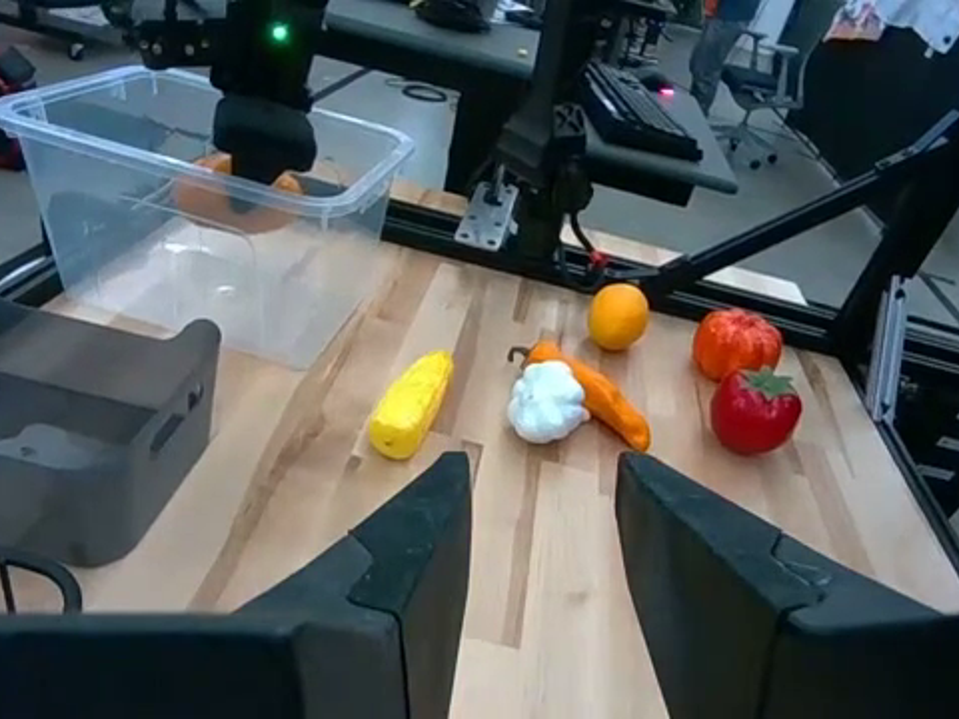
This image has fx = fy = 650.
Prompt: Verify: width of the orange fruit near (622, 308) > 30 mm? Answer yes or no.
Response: yes

